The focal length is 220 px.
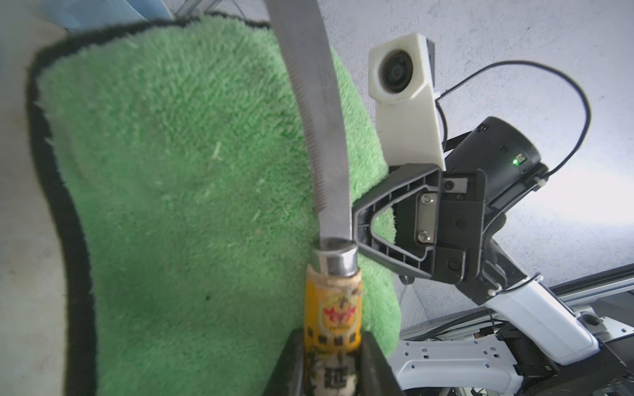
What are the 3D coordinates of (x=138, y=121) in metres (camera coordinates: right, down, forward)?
(-0.053, -0.023, 0.062)

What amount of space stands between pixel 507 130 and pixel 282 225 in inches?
8.19

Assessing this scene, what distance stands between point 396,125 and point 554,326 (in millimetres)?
294

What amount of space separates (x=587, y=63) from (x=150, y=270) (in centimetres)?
73.6

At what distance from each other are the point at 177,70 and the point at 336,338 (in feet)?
0.278

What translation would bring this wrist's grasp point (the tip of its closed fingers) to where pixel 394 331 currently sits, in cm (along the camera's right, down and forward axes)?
(3.0, -0.1, 0.0)

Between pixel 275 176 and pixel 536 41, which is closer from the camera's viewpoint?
pixel 275 176

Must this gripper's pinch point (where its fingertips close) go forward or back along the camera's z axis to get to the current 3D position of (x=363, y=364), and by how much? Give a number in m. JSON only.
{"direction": "back", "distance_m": 0.024}

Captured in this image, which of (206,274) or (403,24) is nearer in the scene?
(206,274)

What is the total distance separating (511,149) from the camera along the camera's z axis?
0.591 feet

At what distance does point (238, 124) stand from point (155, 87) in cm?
2.2

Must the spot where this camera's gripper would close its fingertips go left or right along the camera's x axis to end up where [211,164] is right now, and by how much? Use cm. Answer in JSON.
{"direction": "left", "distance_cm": 3.6}

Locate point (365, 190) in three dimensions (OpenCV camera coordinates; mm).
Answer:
(18, -8, 96)

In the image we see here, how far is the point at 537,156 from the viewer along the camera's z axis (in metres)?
0.179

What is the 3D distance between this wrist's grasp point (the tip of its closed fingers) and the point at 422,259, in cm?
6.7

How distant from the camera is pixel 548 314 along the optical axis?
24.6cm

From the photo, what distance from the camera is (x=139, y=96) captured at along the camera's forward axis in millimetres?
60

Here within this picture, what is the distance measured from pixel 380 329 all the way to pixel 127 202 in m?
0.101

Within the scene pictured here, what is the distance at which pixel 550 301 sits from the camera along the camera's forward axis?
0.795 ft

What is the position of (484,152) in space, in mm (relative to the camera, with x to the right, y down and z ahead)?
(135, -45, 187)

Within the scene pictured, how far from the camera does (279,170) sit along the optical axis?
7.3 cm

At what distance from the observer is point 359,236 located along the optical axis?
9.1 cm

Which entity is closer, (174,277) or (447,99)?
(174,277)

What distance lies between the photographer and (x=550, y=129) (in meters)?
0.474

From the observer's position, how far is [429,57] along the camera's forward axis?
0.130 m
